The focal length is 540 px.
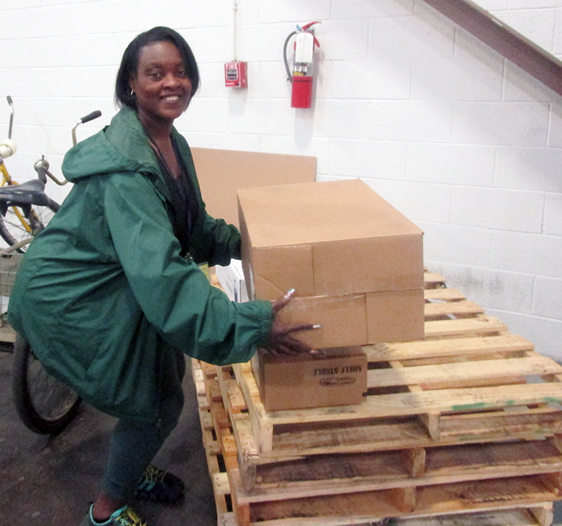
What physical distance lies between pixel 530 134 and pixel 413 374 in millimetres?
1485

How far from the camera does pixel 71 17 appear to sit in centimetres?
317

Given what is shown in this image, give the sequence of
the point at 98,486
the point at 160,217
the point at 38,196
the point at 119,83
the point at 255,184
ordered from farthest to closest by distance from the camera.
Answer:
the point at 255,184, the point at 38,196, the point at 98,486, the point at 119,83, the point at 160,217

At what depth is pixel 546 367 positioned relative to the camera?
1.60 metres

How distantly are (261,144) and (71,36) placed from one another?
1.34 meters

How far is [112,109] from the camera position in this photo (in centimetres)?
326

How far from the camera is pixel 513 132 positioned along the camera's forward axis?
250 centimetres

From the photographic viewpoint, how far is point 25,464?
216cm

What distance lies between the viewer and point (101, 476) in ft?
6.89

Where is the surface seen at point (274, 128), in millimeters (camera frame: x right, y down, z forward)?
(-36, -720, 2920)

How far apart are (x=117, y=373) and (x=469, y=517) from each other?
1075 mm

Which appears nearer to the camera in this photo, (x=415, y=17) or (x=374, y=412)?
(x=374, y=412)

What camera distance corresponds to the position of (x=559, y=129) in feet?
7.93

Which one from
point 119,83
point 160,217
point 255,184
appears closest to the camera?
point 160,217

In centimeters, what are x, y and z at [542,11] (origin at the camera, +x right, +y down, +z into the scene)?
(112, -107, 232)

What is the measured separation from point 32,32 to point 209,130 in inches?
51.2

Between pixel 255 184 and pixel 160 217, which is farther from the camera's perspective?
pixel 255 184

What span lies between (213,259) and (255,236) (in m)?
0.59

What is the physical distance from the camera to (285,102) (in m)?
2.86

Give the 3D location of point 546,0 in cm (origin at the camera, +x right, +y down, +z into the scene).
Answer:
(112, -111, 230)

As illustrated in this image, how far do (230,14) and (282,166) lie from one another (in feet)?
2.71

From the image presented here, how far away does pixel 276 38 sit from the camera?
9.12 ft

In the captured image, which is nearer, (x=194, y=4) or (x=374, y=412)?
(x=374, y=412)
